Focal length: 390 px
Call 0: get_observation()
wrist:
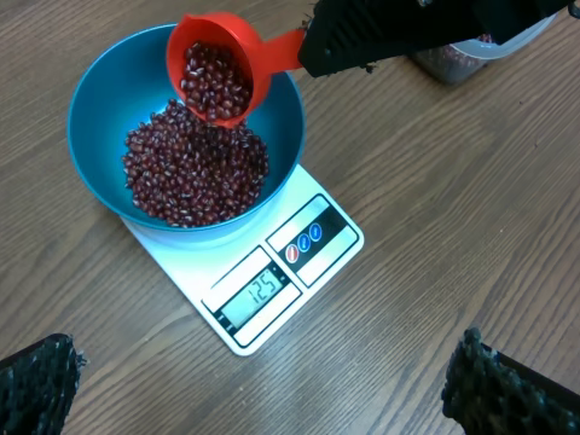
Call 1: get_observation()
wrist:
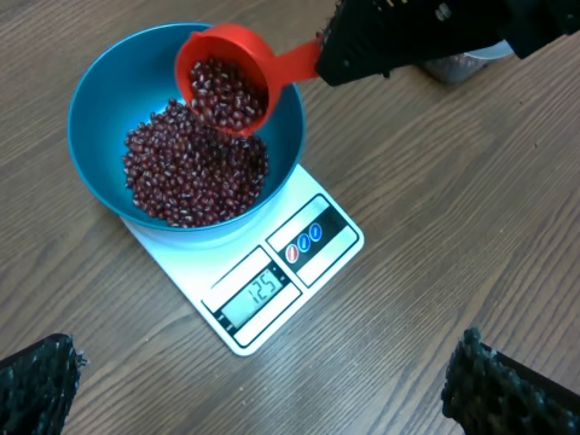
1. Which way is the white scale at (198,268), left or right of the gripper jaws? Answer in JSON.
{"answer": "left"}
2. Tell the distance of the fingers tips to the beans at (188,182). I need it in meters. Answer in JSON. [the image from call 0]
{"answer_m": 0.230}
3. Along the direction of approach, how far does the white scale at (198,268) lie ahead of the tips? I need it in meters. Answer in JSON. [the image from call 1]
{"answer_m": 0.201}
